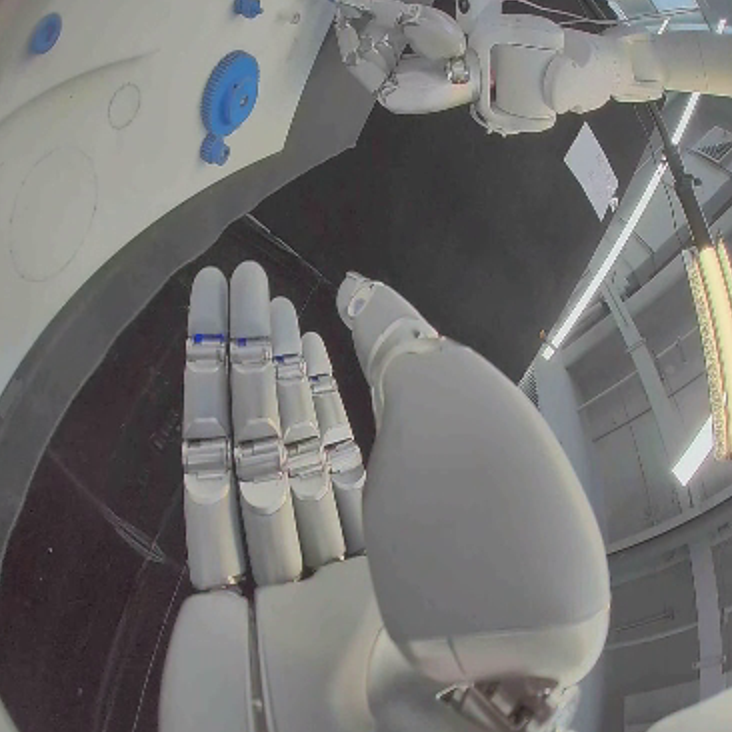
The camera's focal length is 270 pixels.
Query: Determine whether the spot at (467, 185) is located at a distance greater than 70 centimetres from the camera.
Result: yes
Query: What distance separates the spot at (543, 239) from the camera?
Result: about 95.9 centimetres
Query: How far do you reckon the spot at (445, 257) is from the spot at (535, 239)?
Result: about 40.8 centimetres
Query: Estimate the camera's range to the spot at (535, 239).
Result: about 96.4 centimetres
Query: the depth at the spot at (499, 243)?
Result: about 99.4 centimetres
Query: How far off is the spot at (453, 275) from whoever took this picture?
Result: about 106.6 centimetres
